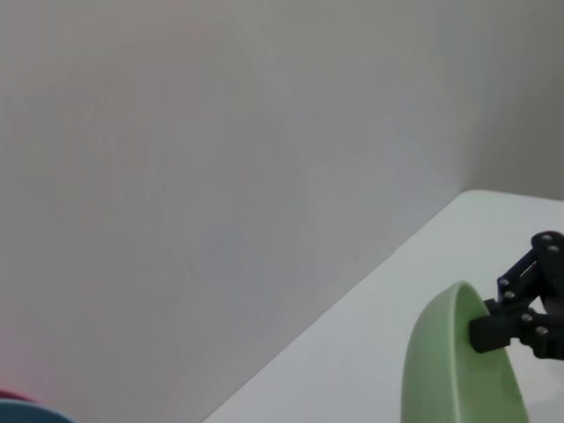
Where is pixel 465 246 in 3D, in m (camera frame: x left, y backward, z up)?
(-0.247, -0.705, -0.043)

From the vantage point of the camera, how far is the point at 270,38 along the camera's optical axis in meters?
0.487

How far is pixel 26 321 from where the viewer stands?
38.9 cm

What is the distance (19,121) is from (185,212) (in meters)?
0.156

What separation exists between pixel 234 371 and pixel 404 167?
13.36 inches

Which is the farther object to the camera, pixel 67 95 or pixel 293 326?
pixel 293 326

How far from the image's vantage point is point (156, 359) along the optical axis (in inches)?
19.00

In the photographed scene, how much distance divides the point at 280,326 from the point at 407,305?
0.499 ft

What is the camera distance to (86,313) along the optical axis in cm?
42.3

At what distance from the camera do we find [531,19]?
0.858m

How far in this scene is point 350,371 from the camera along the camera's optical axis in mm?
554

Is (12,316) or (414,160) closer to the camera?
(12,316)

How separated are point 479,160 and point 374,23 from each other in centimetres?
36.9

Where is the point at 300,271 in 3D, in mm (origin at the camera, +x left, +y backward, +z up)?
(-27, -599, -65)

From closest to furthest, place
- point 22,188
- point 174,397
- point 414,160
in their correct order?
point 22,188, point 174,397, point 414,160

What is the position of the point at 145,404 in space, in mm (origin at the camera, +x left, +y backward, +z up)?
(117, -487, -172)

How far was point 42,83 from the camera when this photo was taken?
35.6 cm

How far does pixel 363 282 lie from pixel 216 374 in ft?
0.775

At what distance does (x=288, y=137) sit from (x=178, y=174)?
0.440 ft

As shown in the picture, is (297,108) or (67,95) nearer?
(67,95)

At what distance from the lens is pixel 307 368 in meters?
0.570

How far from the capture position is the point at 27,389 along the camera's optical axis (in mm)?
401

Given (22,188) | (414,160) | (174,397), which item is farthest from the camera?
(414,160)
